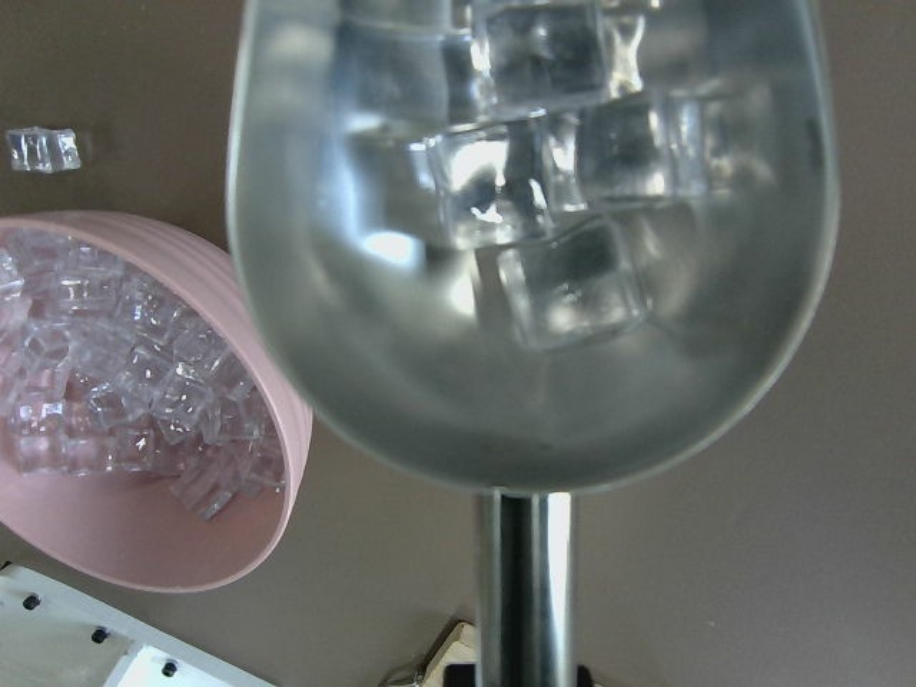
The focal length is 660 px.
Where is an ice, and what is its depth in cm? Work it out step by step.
Position in the image: (39, 149)
Edge pixels: (43, 128), (43, 172)
Apparent size = 172 - 128 = 44 px
True size ~ 2.2 cm
Depth = focal length * true size / apparent size = 660 * 2.2 / 44 = 33.0 cm
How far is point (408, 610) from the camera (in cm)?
45.3
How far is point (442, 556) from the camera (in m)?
0.423
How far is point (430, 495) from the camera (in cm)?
40.1
